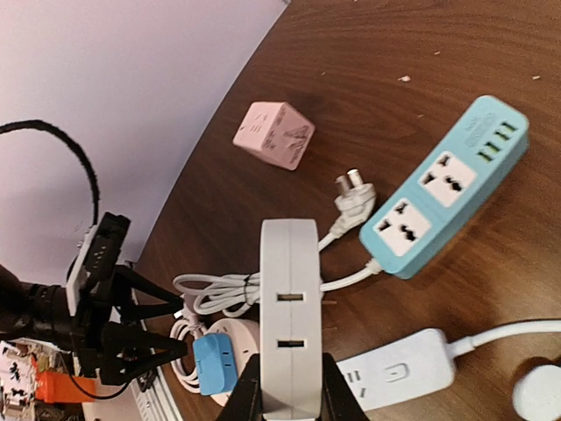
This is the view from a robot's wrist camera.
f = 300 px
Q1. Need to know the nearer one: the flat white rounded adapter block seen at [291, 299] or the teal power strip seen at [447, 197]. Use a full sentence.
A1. Looking at the flat white rounded adapter block seen at [291, 299] and the teal power strip seen at [447, 197], the camera sits closer to the flat white rounded adapter block.

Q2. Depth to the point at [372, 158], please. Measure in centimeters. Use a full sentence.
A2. The point at [372, 158] sits 28.0 centimeters from the camera.

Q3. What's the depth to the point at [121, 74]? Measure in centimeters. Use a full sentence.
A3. The point at [121, 74] lies at roughly 45.5 centimeters from the camera.

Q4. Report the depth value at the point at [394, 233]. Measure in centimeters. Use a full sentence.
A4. The distance between the lens and the point at [394, 233] is 21.1 centimeters.

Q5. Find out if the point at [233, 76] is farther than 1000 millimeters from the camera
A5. No.

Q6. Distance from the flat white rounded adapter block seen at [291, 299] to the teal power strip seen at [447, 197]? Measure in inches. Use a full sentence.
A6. The flat white rounded adapter block seen at [291, 299] lies at a distance from the teal power strip seen at [447, 197] of about 6.4 inches.

